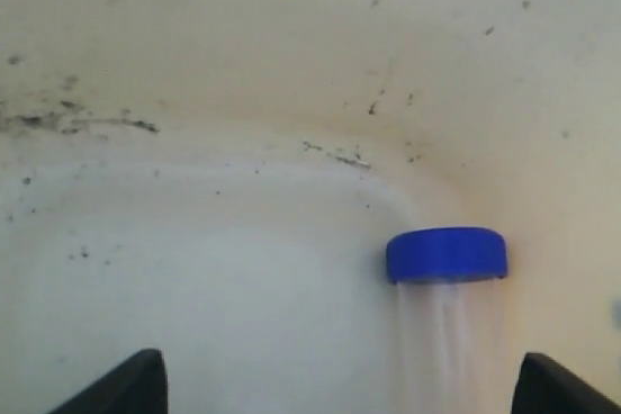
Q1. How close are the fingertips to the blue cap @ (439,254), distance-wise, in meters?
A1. 0.048 m

